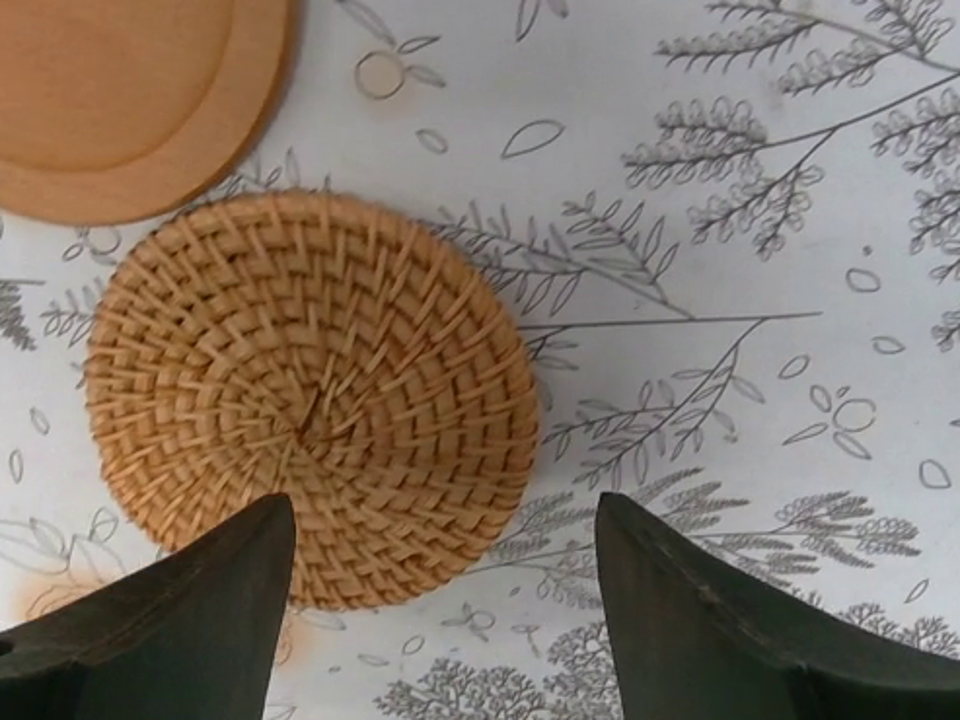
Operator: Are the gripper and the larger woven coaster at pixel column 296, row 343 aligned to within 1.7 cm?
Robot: no
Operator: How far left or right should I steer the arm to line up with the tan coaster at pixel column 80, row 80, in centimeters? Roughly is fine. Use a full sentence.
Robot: Compared with the fingertips, the tan coaster at pixel column 80, row 80 sits off to the side by 6 cm left.
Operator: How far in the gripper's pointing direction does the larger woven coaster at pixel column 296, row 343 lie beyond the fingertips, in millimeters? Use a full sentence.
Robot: The forward offset of the larger woven coaster at pixel column 296, row 343 from the gripper's fingertips along the gripper's axis is 29 mm.
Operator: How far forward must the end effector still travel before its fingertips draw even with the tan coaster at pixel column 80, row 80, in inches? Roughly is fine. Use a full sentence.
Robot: Ignoring sideways offset, the tan coaster at pixel column 80, row 80 is ahead of the fingertips along the approach axis by 2 in.
